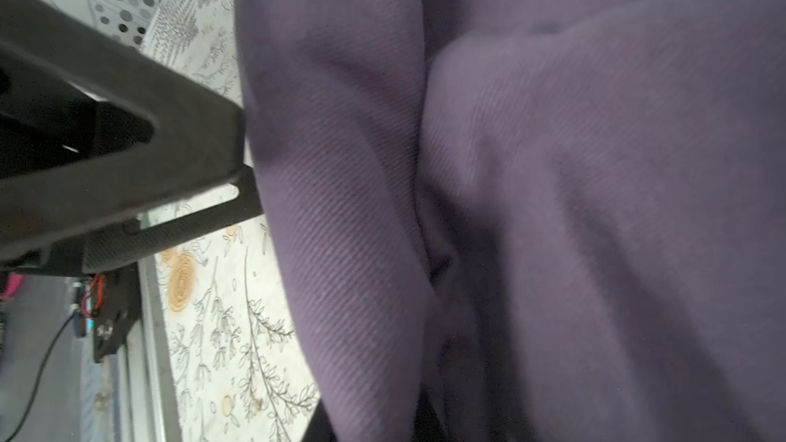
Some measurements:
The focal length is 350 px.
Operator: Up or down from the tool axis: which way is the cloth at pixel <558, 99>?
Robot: Up
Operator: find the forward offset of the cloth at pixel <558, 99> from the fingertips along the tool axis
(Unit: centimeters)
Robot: About 2.3 cm
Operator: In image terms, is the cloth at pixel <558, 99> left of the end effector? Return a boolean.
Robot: False
